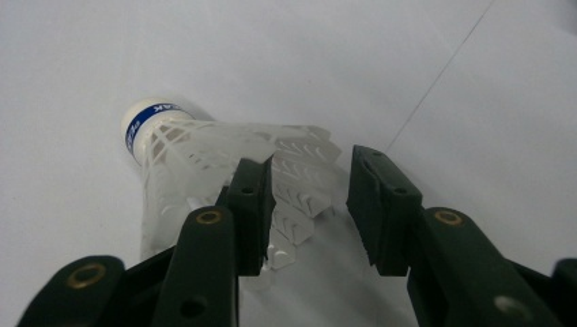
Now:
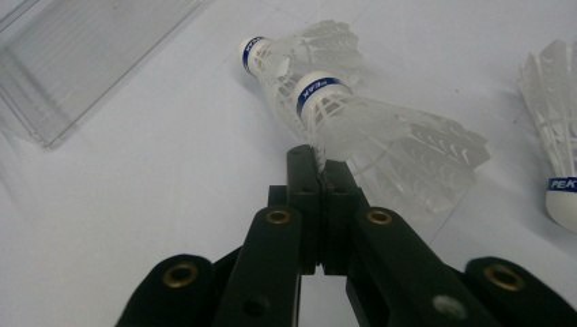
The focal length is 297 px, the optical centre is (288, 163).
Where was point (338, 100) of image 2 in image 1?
moved
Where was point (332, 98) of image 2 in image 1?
moved
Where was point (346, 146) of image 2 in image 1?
moved
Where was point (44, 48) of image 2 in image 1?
out of view
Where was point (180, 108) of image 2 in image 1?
out of view
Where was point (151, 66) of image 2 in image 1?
out of view
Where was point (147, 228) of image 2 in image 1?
[91, 79]
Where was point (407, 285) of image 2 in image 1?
on the gripper
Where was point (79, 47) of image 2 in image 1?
out of view
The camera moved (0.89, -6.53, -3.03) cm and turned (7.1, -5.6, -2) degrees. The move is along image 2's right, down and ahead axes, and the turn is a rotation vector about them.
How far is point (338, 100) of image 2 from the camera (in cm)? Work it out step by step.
Match in image 1: it moved, so can't triangulate
Depth by eye ≈ 11.4 cm
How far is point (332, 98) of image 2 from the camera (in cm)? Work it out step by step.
Match in image 1: it moved, so can't triangulate
Depth by eye ≈ 11.5 cm
